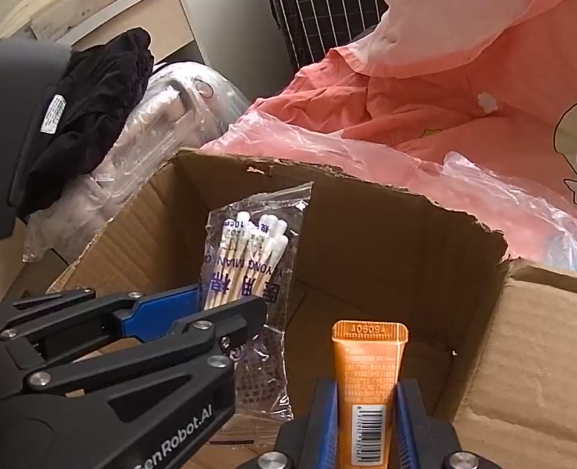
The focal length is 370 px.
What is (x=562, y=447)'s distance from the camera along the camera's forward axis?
0.09m

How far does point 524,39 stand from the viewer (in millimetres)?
321

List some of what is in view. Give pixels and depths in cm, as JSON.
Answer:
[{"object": "swab packet", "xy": [250, 269], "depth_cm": 17.2}, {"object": "open cardboard box", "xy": [557, 366], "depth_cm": 10.6}, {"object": "orange tube", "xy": [369, 397], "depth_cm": 10.7}]

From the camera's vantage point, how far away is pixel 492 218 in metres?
0.30

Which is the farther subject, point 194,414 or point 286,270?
point 286,270

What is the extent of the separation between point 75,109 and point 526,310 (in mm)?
509

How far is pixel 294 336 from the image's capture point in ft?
1.04

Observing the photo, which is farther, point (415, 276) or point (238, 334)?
point (415, 276)

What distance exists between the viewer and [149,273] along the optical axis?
29.1cm

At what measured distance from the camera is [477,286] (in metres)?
0.19

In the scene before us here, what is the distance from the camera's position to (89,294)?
0.497ft

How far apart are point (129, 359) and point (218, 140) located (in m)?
0.34

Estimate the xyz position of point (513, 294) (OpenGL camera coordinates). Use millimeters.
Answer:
(94, -23, -134)

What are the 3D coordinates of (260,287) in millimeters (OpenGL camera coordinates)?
(-13, -24, -172)

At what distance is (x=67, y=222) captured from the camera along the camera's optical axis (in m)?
0.43

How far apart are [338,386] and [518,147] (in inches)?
16.60

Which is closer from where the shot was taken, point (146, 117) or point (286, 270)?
point (286, 270)

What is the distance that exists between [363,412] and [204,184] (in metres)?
0.22
